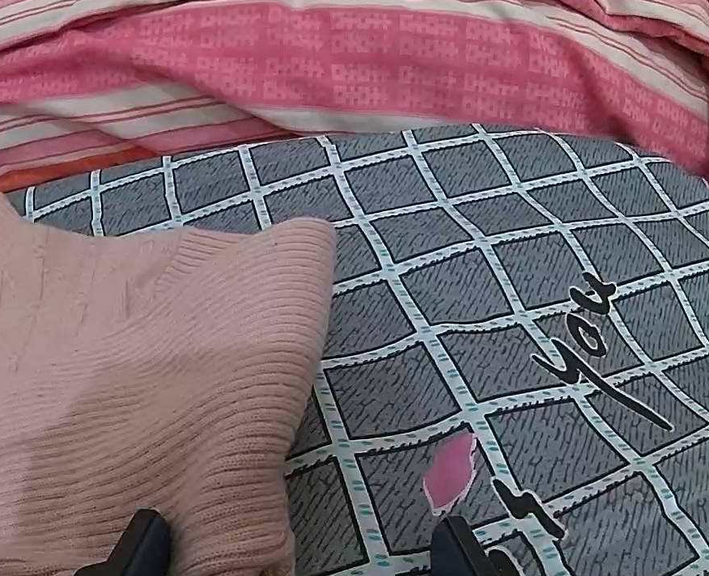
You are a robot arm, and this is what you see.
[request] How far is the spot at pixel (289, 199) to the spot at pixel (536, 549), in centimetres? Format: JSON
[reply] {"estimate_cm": 19.0}
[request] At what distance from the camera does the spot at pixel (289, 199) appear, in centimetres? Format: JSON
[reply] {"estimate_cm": 24.2}
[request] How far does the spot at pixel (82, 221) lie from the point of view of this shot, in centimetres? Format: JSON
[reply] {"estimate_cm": 23.4}
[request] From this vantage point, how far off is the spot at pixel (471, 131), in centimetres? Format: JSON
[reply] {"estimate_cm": 26.8}
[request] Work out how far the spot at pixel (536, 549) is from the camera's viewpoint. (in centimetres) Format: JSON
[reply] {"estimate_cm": 10.3}
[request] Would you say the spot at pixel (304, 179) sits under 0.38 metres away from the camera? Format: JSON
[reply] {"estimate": true}
